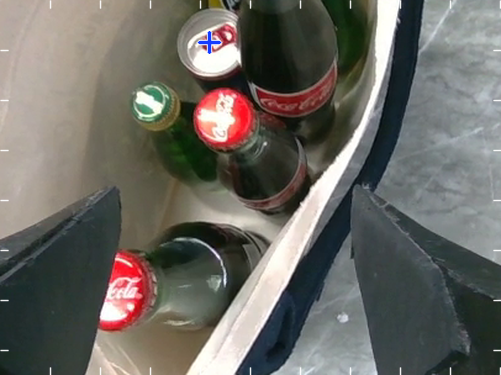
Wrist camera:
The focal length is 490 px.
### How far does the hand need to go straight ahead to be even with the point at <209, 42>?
~7.6 inches

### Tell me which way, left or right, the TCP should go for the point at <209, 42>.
Left

